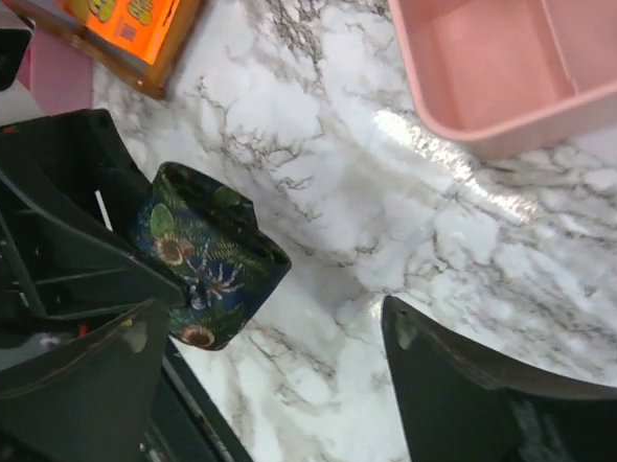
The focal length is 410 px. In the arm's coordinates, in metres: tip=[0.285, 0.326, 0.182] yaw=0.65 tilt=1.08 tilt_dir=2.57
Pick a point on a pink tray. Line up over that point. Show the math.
Pink tray: at (510, 77)
Spot straight below the gripper: (408, 300)
Error right in the image ≈ 0.074 m
Error up in the image ≈ 0.137 m
Image right, in the arm's axes = (cos(yaw), sin(yaw)) = (cos(0.65), sin(0.65)) = (0.796, 0.605)
Image up, in the arm's axes = (-sin(yaw), cos(yaw)) = (-0.605, 0.796)
Move = error right × image right + error up × image up = 0.074 × (0.796, 0.605) + 0.137 × (-0.605, 0.796) = (-0.024, 0.154) m
Target = tip + move = (0.285, 0.326) + (-0.024, 0.154) = (0.261, 0.480) m
Distance to move = √((-0.024)² + 0.154²) = 0.156 m
Already lined up (within 0.02 m)? 0.156 ≥ 0.02, so no
